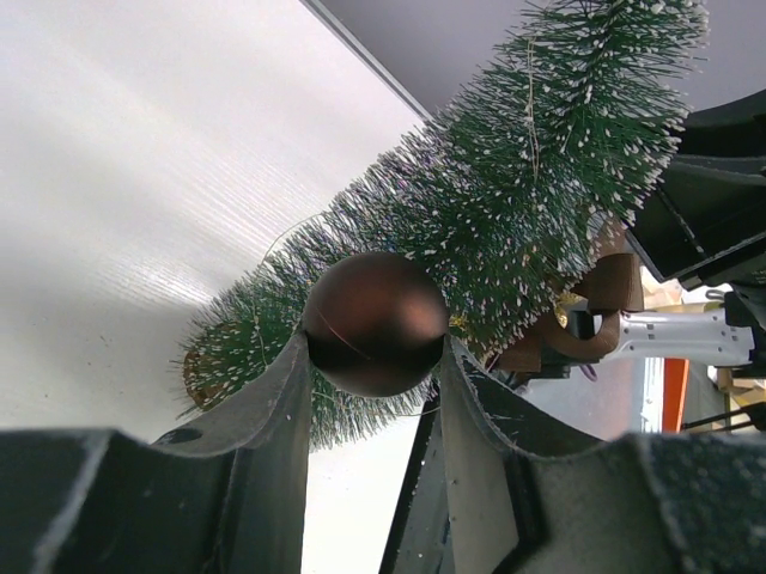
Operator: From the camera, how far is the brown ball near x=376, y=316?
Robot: 5.4 inches
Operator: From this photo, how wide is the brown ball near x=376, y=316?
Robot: 1.8 inches
